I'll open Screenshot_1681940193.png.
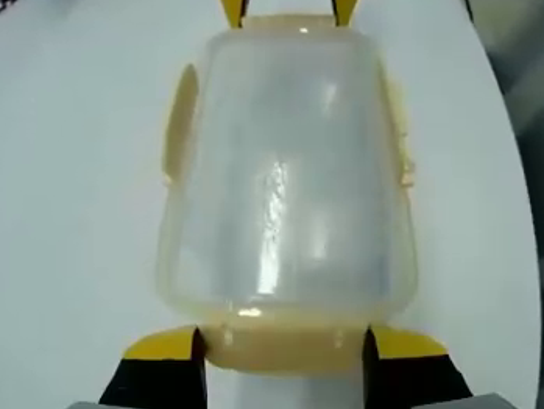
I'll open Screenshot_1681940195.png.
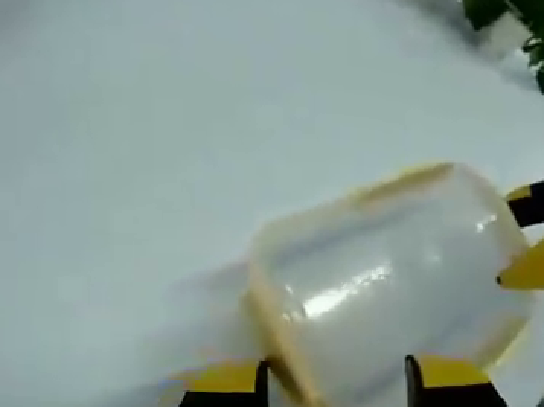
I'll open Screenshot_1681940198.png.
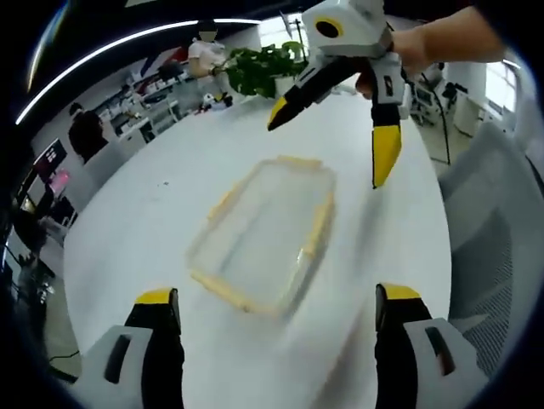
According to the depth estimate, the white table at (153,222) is 30.8 centimeters from the camera.
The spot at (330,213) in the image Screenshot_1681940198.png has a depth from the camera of 25.0 centimeters.
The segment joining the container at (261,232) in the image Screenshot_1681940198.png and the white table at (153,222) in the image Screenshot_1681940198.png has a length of 24.1 centimeters.
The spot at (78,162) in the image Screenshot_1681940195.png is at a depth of 19.4 centimeters.
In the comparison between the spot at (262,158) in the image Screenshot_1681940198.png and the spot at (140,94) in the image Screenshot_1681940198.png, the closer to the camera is the spot at (262,158) in the image Screenshot_1681940198.png.
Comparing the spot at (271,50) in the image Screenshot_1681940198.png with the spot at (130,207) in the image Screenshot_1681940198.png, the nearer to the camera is the spot at (130,207) in the image Screenshot_1681940198.png.
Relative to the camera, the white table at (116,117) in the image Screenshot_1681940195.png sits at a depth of 21.6 centimeters.
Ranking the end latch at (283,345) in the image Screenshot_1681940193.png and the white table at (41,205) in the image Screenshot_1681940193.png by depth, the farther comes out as the white table.
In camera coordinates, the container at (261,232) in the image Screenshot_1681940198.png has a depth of 24.9 centimeters.
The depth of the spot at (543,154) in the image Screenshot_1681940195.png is 40.0 centimeters.
